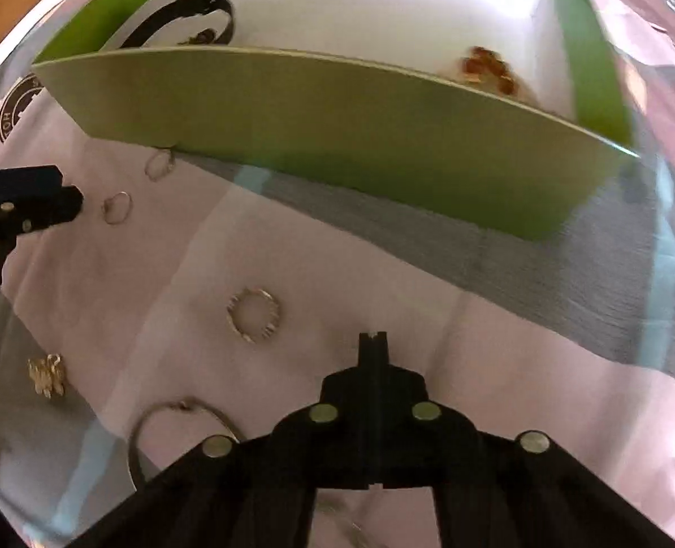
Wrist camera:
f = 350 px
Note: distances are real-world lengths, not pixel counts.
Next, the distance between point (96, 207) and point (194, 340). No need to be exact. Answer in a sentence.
The distance is about 4 in.
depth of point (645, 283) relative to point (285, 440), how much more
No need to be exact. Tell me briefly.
2 in behind.
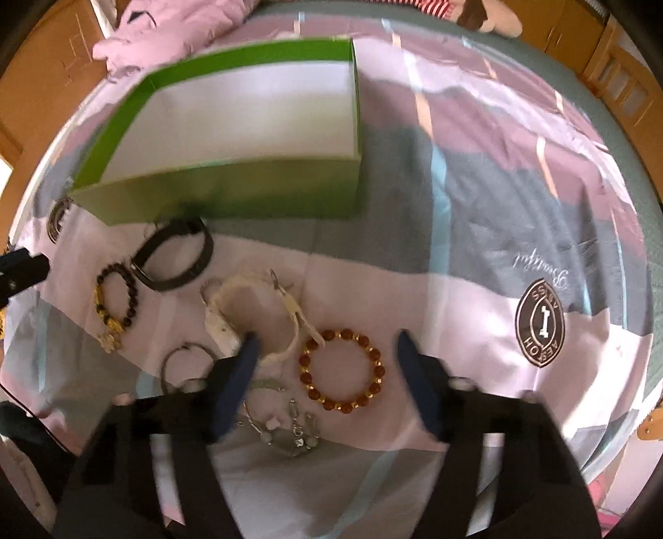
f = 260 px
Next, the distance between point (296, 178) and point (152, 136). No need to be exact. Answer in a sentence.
The distance is about 10 in.
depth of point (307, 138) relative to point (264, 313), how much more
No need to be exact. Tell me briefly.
2 in behind.
